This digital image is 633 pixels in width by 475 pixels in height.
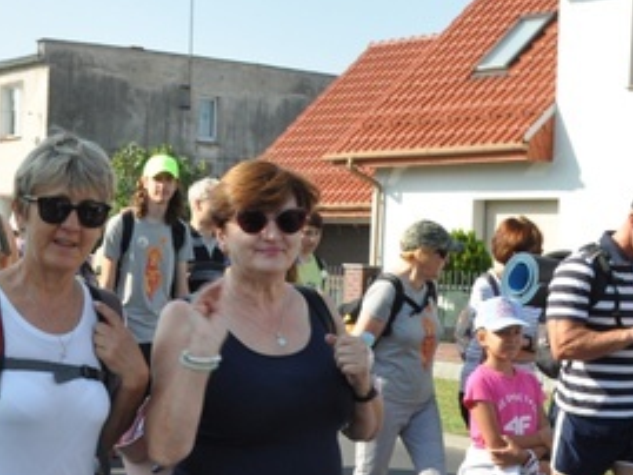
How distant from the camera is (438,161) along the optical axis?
23.6 metres

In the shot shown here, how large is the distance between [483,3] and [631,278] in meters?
21.4

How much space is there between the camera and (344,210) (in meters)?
27.5

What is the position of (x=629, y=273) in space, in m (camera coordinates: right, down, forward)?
(1.28, 0.16, 6.04)

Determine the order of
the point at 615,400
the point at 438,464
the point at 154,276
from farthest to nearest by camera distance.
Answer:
the point at 154,276
the point at 438,464
the point at 615,400

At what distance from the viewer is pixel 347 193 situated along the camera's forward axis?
28.0 m

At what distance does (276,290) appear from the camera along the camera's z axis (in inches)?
147

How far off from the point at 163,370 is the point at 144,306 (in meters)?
5.18

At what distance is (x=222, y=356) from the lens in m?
3.51

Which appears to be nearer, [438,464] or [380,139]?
[438,464]

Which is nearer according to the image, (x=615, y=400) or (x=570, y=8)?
(x=615, y=400)

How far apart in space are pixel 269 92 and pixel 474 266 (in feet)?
81.1

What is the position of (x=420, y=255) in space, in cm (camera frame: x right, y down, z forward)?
(51, 9, 717)

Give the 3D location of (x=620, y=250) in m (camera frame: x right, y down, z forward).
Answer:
(1.25, 0.06, 6.07)

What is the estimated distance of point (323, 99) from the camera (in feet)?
104

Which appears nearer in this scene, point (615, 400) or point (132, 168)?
point (615, 400)

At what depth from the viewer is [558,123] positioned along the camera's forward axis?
22.4 meters

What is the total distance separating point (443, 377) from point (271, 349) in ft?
52.4

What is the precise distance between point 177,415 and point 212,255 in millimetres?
5768

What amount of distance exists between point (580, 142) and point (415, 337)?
15.3m

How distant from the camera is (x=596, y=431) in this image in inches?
238

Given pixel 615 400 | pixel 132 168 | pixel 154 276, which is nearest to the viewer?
pixel 615 400

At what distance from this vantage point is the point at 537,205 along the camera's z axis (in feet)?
74.6
